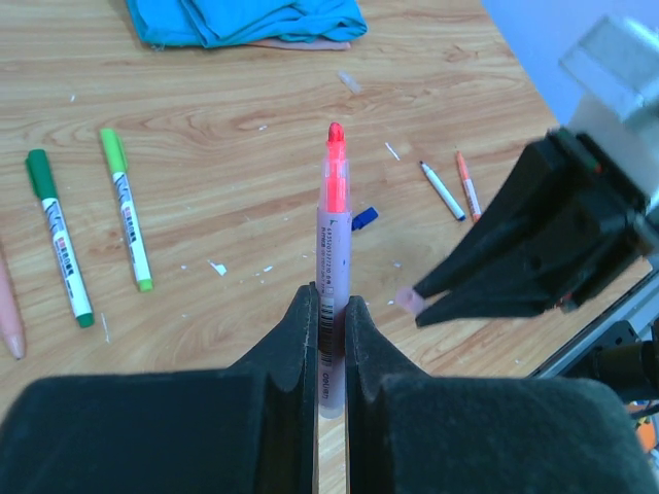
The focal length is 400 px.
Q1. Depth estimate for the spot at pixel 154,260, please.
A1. about 31.7 cm

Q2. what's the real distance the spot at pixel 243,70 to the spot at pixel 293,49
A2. about 7.9 cm

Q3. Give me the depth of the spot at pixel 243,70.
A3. about 42.6 cm

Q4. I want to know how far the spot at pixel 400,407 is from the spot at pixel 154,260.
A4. about 31.8 cm

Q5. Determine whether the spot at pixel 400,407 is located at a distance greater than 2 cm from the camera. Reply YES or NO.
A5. YES

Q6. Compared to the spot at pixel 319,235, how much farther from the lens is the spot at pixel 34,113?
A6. about 19.3 cm

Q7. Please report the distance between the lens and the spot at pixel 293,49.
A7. about 46.9 cm

